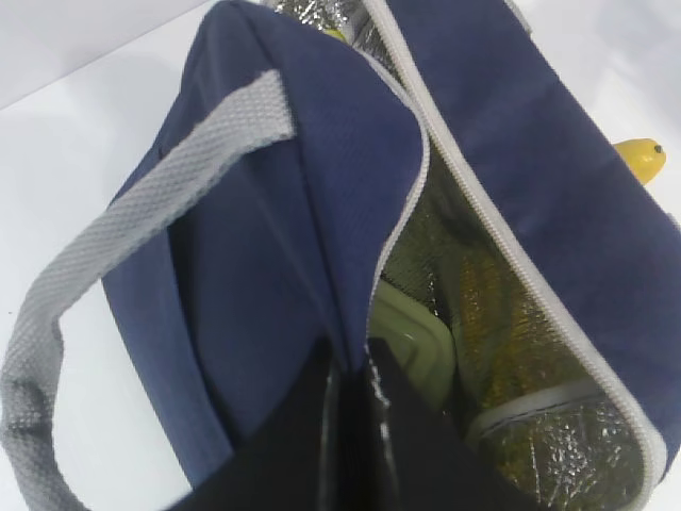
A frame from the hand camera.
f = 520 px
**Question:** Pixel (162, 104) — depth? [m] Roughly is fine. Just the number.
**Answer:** 0.39

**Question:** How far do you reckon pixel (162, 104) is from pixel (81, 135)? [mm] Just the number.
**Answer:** 59

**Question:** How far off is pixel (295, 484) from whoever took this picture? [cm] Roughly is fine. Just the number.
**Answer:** 7

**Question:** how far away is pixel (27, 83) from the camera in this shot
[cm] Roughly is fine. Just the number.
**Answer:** 37

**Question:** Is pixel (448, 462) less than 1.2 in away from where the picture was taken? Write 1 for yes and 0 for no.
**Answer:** 0

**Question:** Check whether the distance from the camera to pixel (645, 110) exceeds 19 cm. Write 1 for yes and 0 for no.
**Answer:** 1

